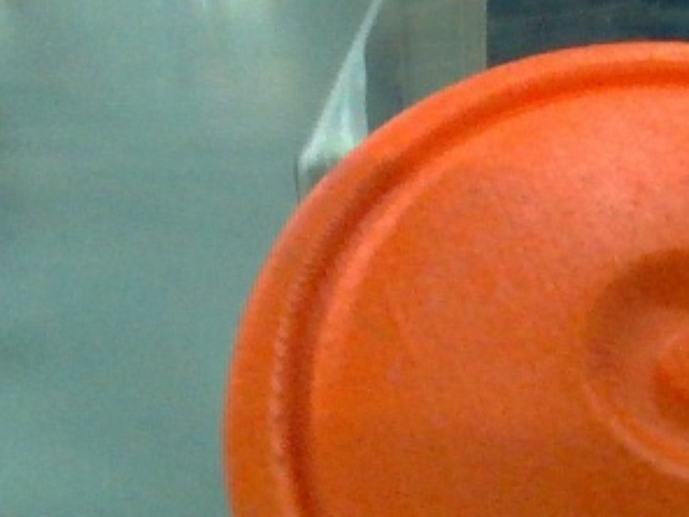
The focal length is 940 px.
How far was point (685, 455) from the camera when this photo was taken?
64 mm

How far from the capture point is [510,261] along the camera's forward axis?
0.067 metres

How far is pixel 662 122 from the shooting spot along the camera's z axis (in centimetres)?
6.5

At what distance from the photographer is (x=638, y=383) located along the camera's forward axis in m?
0.066

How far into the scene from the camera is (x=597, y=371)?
6.6 cm

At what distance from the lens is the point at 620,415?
0.065 metres

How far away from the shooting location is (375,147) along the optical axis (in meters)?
0.068
